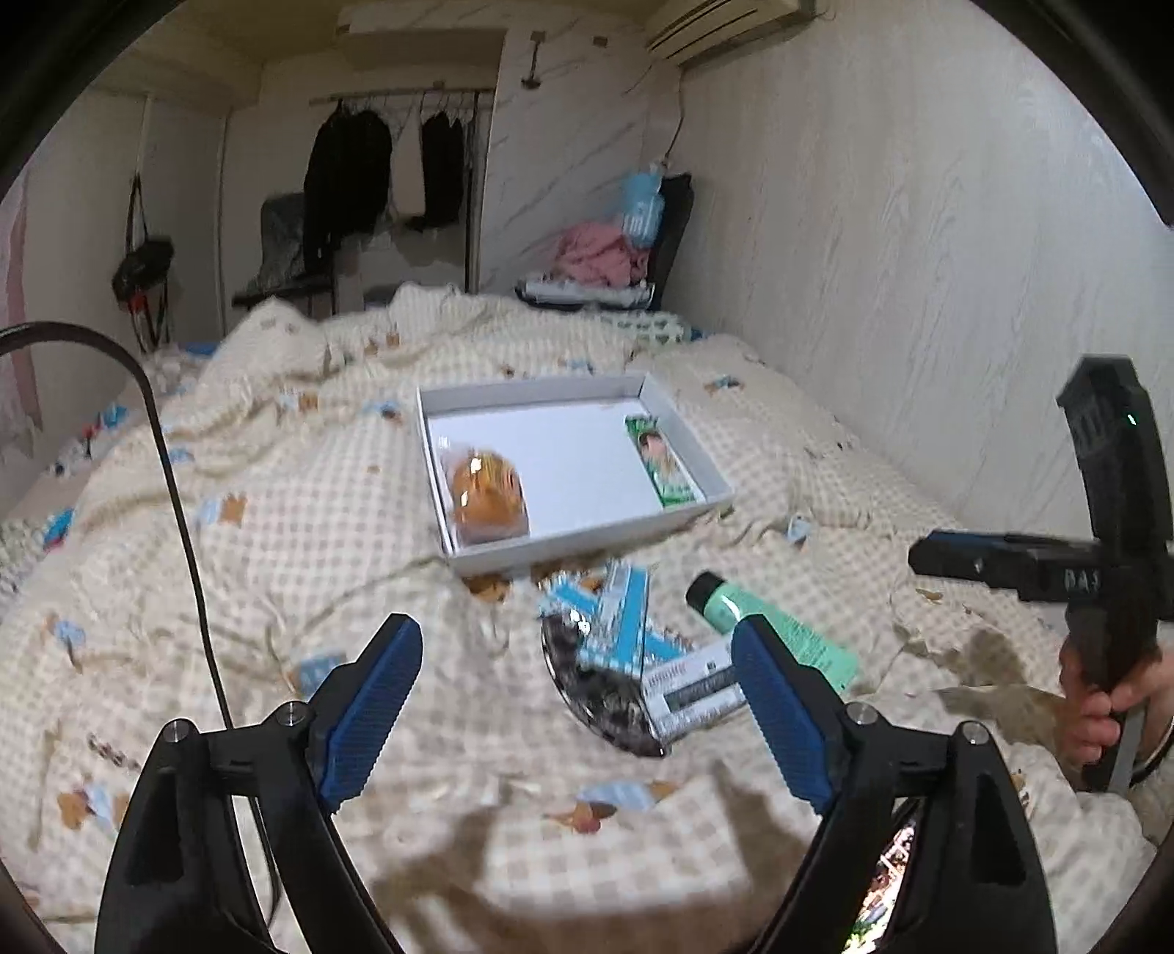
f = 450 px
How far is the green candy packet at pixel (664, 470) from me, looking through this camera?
Maybe 45.6 centimeters.
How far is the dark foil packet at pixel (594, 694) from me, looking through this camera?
Maybe 27.6 centimeters.
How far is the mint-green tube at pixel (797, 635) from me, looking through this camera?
Maybe 29.5 centimeters.
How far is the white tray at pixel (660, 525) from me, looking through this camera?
Maybe 39.6 centimeters.
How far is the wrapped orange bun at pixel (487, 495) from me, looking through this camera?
Maybe 34.8 centimeters.
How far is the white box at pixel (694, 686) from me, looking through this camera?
Maybe 27.5 centimeters.
